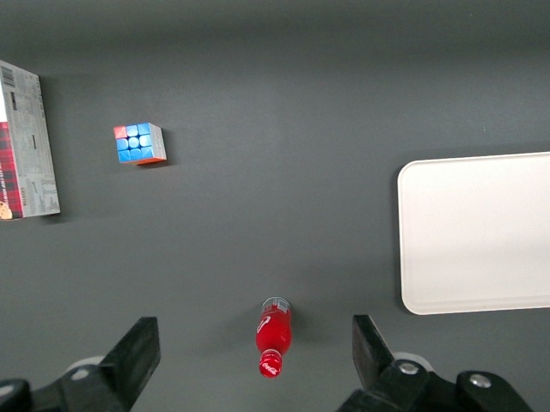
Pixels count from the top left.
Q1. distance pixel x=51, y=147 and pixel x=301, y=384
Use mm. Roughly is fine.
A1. Approximately 609 mm.

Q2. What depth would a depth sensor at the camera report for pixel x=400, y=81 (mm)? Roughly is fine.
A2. The depth is 552 mm.

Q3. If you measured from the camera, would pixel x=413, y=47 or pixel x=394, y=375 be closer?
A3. Pixel x=394, y=375 sits closer.

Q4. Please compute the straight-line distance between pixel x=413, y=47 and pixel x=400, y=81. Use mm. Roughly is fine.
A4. roughly 58 mm

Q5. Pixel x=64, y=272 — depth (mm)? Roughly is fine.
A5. 593 mm.

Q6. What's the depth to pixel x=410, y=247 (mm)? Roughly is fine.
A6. Pixel x=410, y=247 sits about 574 mm away.

